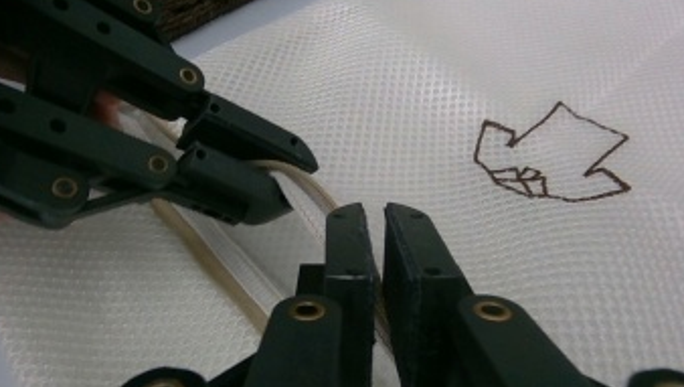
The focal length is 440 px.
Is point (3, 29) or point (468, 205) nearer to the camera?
point (3, 29)

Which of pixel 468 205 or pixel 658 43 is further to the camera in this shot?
pixel 658 43

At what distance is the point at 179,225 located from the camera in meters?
0.168

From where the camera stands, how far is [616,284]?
0.479 ft

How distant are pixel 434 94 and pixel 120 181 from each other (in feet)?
0.469

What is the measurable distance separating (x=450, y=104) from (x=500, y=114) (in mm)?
22

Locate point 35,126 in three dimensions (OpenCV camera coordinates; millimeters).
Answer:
(-69, -15, 98)

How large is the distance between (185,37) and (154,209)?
0.122 m

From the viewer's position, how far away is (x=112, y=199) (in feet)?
0.376

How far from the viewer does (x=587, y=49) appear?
225 mm

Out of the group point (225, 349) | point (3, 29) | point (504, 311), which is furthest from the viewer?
point (225, 349)

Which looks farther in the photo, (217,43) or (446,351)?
(217,43)

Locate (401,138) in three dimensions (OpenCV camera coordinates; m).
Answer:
(0.026, -0.023, 0.190)

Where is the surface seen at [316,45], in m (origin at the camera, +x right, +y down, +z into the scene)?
(-0.013, -0.076, 0.230)

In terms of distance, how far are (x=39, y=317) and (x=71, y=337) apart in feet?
0.056

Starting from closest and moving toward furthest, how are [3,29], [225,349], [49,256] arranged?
[3,29]
[225,349]
[49,256]

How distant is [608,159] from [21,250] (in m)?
0.230

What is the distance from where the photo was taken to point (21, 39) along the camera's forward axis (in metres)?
0.111

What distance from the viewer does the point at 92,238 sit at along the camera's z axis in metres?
0.164

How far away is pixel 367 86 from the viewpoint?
211 millimetres

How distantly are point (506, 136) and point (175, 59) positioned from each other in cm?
13.4

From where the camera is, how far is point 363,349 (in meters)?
0.075

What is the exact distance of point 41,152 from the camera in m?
0.102
